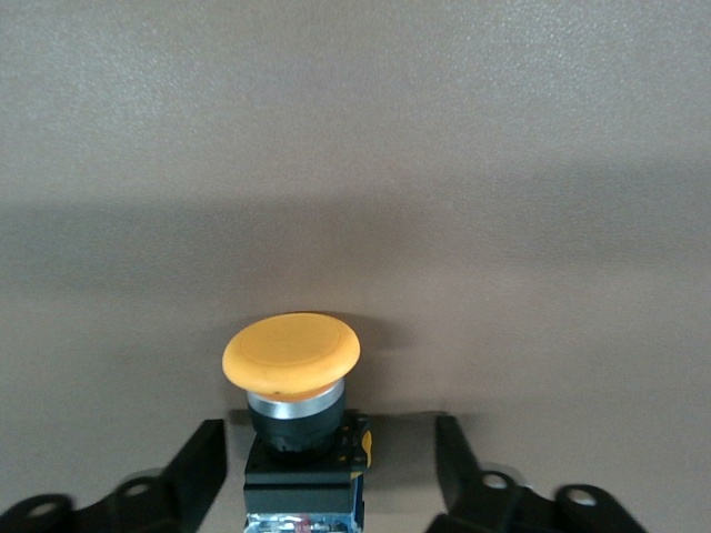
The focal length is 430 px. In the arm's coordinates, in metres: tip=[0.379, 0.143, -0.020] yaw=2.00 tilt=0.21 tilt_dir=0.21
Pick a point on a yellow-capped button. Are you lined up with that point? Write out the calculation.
Yellow-capped button: at (292, 383)
Going straight down, the gripper lands at: (331, 433)
Offset right in the picture ≈ -0.004 m
Offset up in the picture ≈ 0.046 m
Picture right, in the arm's axes = (cos(yaw), sin(yaw)) = (cos(2.00), sin(2.00)) = (-0.416, 0.909)
Picture up, in the arm's axes = (-sin(yaw), cos(yaw)) = (-0.909, -0.416)
Move = offset right × picture right + offset up × picture up = -0.004 × (-0.416, 0.909) + 0.046 × (-0.909, -0.416) = (-0.040, -0.023) m
Target = tip + move = (0.379, 0.143) + (-0.040, -0.023) = (0.339, 0.120) m
Length of the move = √((-0.040)² + (-0.023)²) = 0.046 m
Lined up (within 0.02 m)? 0.046 ≥ 0.02, so no
